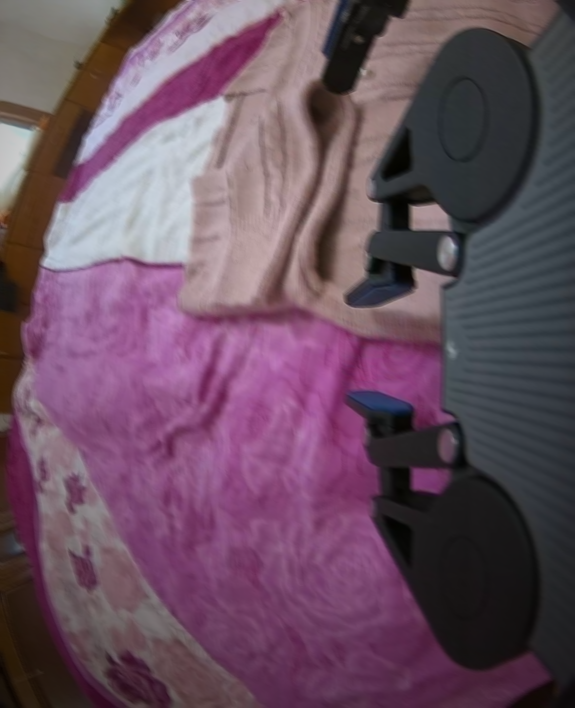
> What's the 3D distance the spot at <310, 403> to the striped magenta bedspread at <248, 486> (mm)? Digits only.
94
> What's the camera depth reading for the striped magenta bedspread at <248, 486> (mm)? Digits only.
250
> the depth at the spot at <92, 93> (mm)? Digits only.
1629
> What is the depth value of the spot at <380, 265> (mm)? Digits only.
100
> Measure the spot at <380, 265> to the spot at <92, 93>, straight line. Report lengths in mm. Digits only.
2823
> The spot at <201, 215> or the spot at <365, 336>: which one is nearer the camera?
spot at <365, 336>
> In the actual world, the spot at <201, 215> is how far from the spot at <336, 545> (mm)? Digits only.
349
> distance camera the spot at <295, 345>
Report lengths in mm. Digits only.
232
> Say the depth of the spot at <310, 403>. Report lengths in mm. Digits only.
214
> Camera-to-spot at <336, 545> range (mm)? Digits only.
190
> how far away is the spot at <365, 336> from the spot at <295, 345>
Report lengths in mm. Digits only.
55
